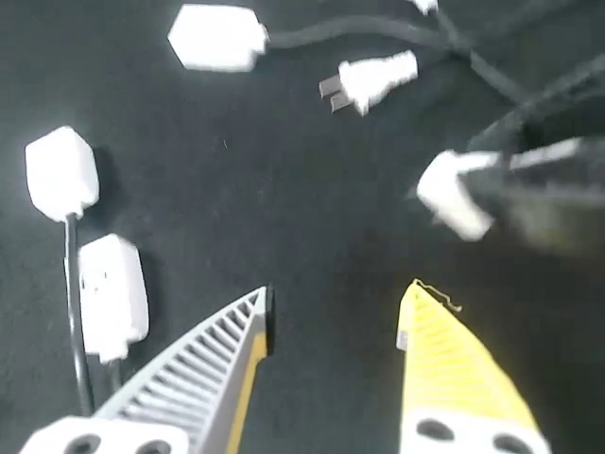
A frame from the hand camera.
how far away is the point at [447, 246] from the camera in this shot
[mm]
around 197 mm
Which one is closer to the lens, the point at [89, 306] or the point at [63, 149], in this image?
the point at [89, 306]
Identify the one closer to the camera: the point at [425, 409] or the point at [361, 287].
the point at [425, 409]
